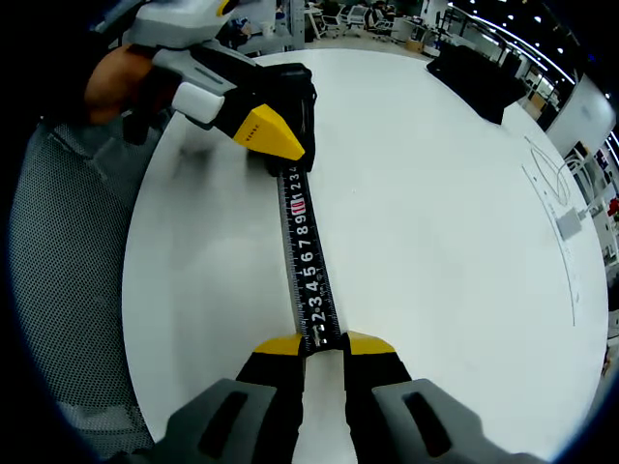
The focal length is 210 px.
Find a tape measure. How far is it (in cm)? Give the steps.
Position in the image: (310, 290)
Opposite edges: (287, 263), (322, 255)
Size in pixels = sqrt((322 - 287)^2 + (263 - 255)^2) = 36 px
True size ≈ 2.3 cm
Distance from the camera = focal length * true size / size in pixels = 210 * 2.3 / 36 = 13.4 cm
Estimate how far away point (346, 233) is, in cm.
15.5
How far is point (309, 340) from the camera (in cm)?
11.1
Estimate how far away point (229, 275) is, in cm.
14.1
